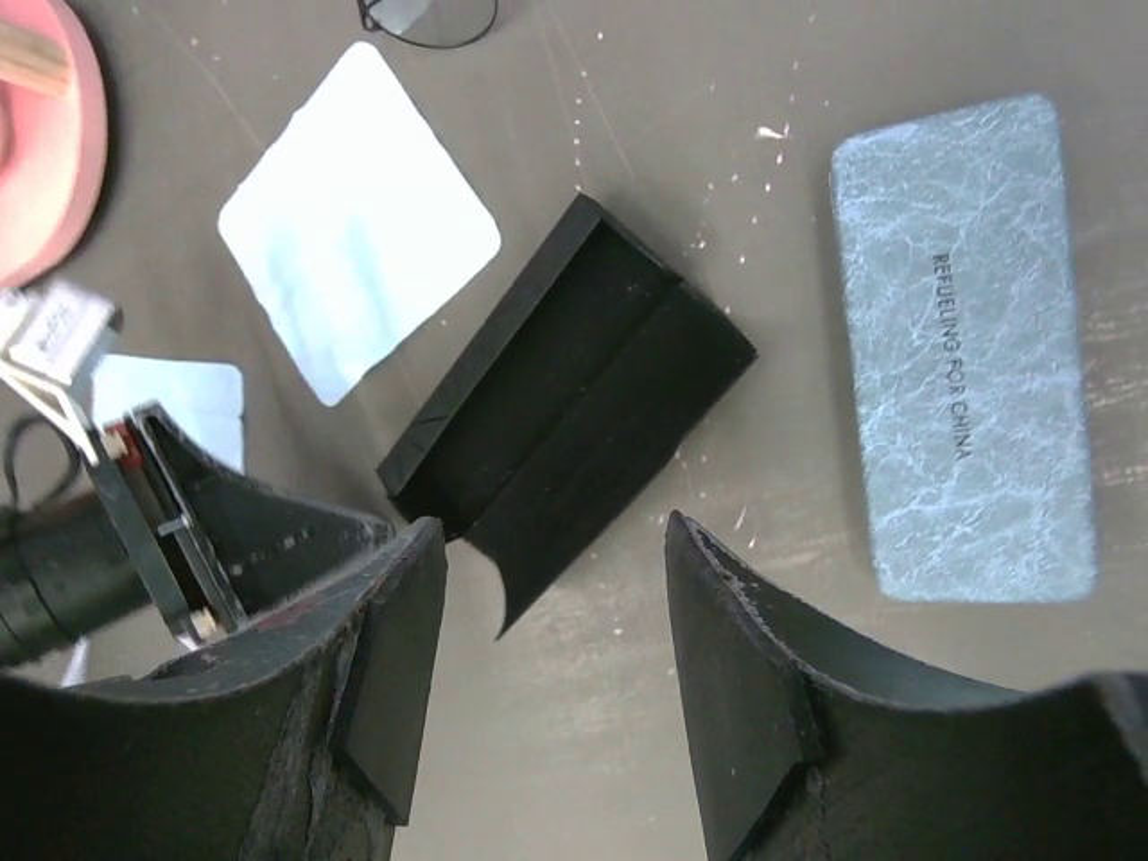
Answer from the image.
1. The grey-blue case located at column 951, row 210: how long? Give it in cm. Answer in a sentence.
Measured end to end, the grey-blue case located at column 951, row 210 is approximately 15.7 centimeters.
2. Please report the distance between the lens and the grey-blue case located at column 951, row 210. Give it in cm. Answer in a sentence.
In this image, the depth of the grey-blue case located at column 951, row 210 is roughly 22.2 centimeters.
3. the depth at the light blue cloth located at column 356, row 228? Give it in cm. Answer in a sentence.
Along the camera's viewing axis, the light blue cloth located at column 356, row 228 is 36.2 centimeters out.
